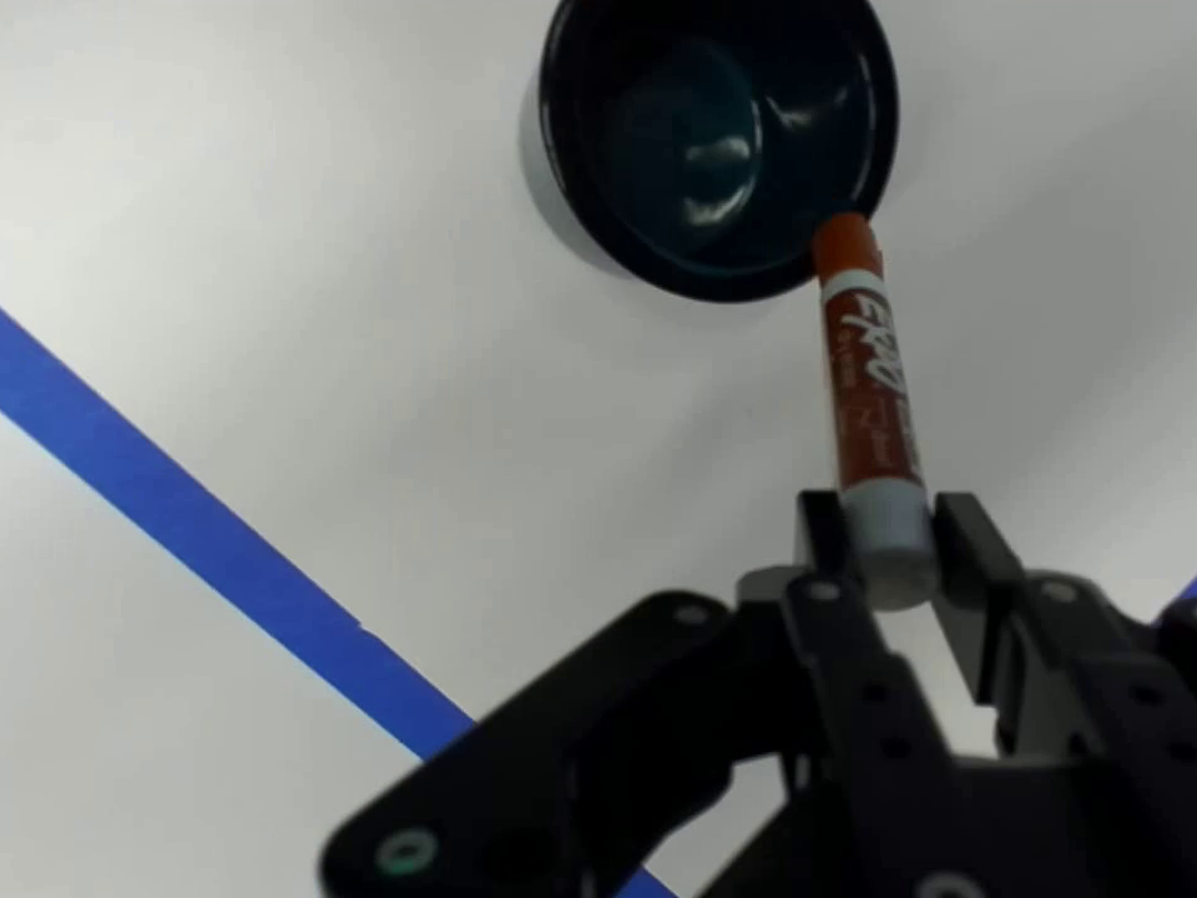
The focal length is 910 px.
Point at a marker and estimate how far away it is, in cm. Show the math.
Position in the image: (875, 440)
Endpoints: (834, 418), (908, 405)
Size in pixels = sqrt((908 - 834)^2 + (418 - 405)^2) = 75 px
Physical size ≈ 1.4 cm
Distance from the camera = focal length * physical size / size in pixels = 910 * 1.4 / 75 = 17.0 cm
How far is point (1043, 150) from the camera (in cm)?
38.5
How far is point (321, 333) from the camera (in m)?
0.312
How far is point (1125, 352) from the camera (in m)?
0.421
